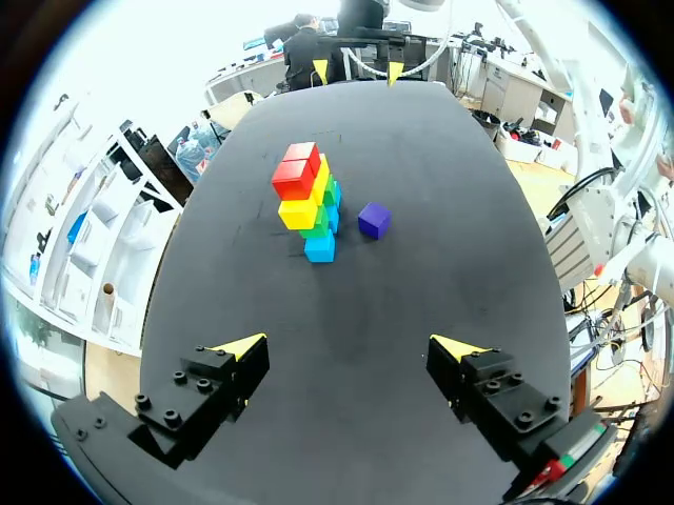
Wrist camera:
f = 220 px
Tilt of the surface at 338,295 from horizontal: 0°
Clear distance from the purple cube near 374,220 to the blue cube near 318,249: 3.6 cm
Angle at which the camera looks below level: 60°
